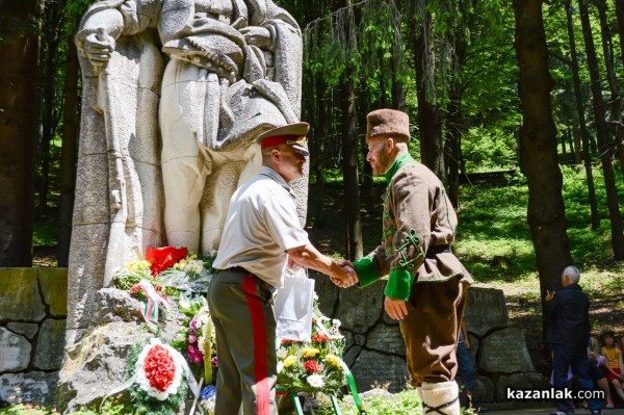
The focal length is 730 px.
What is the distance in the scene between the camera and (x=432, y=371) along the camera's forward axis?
3.76m

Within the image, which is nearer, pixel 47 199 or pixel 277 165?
pixel 277 165

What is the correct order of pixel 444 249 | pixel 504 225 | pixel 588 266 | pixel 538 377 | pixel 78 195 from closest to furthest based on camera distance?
pixel 444 249 < pixel 78 195 < pixel 538 377 < pixel 588 266 < pixel 504 225

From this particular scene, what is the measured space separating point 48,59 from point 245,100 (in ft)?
38.8

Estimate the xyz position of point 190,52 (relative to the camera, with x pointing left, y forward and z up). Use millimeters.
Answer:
(1105, 6617, 1414)

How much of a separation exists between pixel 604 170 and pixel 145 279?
16.3 m

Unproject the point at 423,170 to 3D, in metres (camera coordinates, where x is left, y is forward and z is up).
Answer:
(-0.62, 4.01, 0.21)

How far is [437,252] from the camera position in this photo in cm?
392

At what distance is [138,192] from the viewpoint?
6.64m

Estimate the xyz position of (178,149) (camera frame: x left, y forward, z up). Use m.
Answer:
(1.23, 6.65, 0.53)

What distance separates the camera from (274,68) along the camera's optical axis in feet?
23.4

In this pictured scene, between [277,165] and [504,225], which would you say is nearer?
[277,165]

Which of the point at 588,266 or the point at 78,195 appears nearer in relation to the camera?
the point at 78,195

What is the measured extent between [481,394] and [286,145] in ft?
22.8

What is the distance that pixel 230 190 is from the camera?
22.4 feet

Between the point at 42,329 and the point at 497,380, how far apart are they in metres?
6.04

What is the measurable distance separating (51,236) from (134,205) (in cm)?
1451

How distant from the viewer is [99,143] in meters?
6.58

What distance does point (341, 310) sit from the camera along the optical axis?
1020cm

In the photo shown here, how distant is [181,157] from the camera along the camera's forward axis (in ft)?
21.8

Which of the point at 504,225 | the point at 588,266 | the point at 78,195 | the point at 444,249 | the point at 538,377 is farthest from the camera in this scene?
the point at 504,225

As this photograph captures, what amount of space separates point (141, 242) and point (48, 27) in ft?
36.9

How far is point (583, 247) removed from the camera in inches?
849
